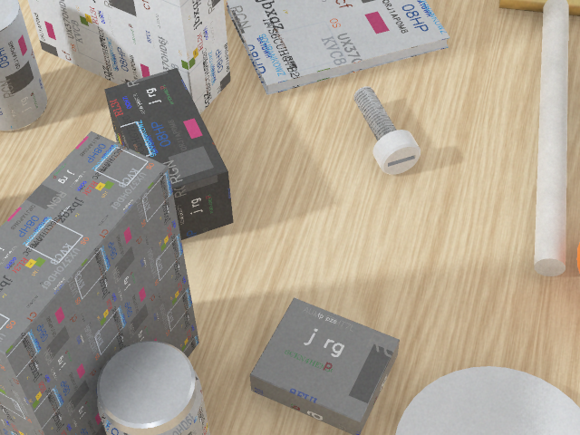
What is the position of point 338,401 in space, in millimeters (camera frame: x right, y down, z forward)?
(35, 133, 715)

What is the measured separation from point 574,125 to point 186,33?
0.36m

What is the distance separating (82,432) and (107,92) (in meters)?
0.32

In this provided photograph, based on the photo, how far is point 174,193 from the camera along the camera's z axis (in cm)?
78.7

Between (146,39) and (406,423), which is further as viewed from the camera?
(146,39)

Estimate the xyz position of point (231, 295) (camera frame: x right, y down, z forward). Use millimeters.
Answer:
(-47, 63, 803)

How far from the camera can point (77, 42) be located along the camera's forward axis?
0.94 m

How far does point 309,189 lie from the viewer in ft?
2.85

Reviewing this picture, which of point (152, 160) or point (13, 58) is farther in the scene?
point (13, 58)

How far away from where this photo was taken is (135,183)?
599mm

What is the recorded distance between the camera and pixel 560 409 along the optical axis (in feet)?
2.37

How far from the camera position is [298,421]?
0.73 meters

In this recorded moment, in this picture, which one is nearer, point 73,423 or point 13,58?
point 73,423

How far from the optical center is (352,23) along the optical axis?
3.212ft

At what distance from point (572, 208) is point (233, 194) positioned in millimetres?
292

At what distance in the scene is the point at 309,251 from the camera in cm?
82.8

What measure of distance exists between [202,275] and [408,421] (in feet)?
0.69
